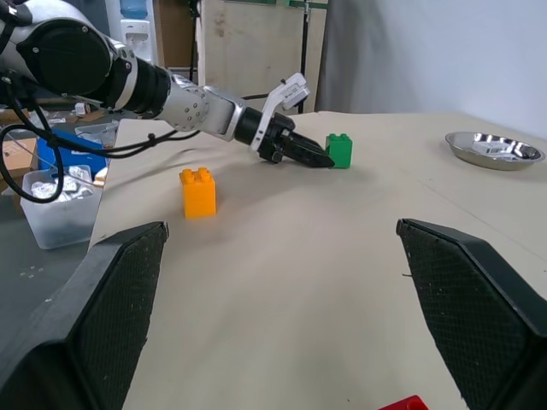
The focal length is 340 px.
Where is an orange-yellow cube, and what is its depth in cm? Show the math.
Position in the image: (197, 183)
Opposite edges: (196, 171), (201, 216)
Size in the image = √((201 − 196)² + (216 − 171)²) = 45 px
Real size ≈ 4.7 cm
Distance = focal length × real size ÷ size in the image = 340 × 4.7 ÷ 45 = 35.5 cm
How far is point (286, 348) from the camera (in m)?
0.211
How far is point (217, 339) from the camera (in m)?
0.215
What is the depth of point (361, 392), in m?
0.187
